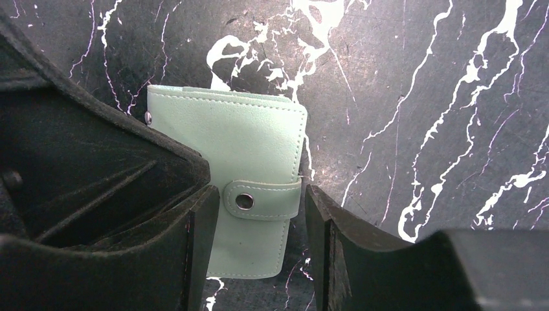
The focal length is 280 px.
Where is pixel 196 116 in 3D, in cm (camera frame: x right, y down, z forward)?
(-3.8, -2.0, 13.7)

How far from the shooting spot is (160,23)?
13.6 centimetres

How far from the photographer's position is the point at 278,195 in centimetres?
14.8

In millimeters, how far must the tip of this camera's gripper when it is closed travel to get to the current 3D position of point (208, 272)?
59

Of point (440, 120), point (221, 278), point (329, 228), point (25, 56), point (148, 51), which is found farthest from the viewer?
point (221, 278)

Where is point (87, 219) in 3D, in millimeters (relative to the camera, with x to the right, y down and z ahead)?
(-64, 21, 94)

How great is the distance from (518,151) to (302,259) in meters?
0.150

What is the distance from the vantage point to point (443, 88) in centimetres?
15.6

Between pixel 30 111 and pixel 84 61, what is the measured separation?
0.079 meters

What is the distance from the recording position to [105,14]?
5.23 inches

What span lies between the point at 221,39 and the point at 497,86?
15.6 centimetres

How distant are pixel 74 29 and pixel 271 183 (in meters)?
0.122

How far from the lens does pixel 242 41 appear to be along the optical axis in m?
0.141

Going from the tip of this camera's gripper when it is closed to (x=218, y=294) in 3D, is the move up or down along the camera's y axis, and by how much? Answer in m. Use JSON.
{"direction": "down", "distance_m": 0.072}

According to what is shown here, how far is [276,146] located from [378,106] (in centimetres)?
6.2

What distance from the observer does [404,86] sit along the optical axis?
0.154 metres

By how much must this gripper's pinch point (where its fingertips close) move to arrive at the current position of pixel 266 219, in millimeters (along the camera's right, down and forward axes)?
(3, 16, 3)

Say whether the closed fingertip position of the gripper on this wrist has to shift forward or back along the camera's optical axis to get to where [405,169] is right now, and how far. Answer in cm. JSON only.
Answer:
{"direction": "forward", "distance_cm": 2.0}

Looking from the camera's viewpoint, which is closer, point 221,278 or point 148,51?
point 148,51

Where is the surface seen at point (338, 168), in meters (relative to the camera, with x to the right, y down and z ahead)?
(0.038, 0.006, 0.165)

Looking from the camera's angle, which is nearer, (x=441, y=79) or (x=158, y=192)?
(x=158, y=192)

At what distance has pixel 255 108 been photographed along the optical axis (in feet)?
0.458

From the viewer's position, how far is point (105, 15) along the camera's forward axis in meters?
0.133

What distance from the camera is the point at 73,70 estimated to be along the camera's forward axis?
0.455 feet

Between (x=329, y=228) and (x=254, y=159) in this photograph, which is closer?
(x=329, y=228)

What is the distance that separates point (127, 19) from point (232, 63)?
53 mm

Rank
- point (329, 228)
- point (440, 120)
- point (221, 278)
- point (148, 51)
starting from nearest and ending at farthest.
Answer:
point (329, 228) < point (148, 51) < point (440, 120) < point (221, 278)
